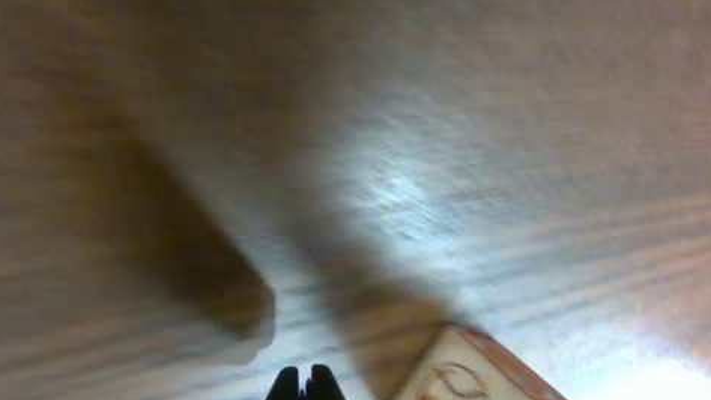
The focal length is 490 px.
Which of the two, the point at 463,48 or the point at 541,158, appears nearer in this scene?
the point at 463,48

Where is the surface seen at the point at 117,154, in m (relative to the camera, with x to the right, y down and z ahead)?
(-0.034, -0.007, 0.068)

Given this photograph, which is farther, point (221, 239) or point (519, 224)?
point (519, 224)

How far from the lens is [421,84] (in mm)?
93

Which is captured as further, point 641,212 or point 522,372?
point 641,212

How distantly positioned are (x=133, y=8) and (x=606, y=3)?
0.10 meters

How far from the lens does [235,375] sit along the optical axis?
3.83 inches

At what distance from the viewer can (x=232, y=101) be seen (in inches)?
2.91

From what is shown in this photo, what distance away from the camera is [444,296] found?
0.407 ft

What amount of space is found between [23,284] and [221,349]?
0.04 meters

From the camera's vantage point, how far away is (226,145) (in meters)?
0.08

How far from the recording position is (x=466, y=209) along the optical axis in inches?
4.51

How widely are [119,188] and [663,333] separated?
0.768ft

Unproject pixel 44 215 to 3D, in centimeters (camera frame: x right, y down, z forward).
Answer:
(-4.4, 0.2, 6.5)

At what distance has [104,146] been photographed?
2.61 inches

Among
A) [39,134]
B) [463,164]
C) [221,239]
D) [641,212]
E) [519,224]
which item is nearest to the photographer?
[39,134]

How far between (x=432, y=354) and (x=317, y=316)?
4.1 centimetres

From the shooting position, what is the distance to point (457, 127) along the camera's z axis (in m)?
0.10

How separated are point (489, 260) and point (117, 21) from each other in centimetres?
10.0

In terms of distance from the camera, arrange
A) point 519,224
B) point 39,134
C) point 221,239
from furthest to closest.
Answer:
point 519,224 > point 221,239 > point 39,134

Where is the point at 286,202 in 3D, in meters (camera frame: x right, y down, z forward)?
(-0.012, 0.000, 0.087)

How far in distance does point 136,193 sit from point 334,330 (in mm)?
55

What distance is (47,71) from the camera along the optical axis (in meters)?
0.06
